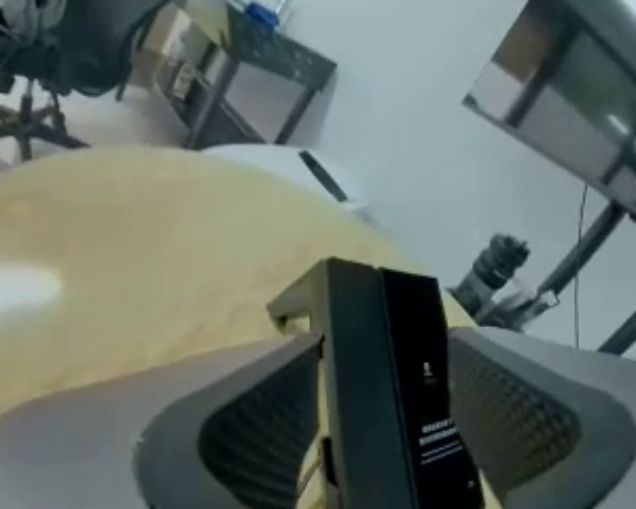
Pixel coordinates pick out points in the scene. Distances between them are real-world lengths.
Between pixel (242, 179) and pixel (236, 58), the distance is 73.8 centimeters.
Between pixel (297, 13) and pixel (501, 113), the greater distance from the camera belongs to pixel (297, 13).
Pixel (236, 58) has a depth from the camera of 90.0 centimeters.
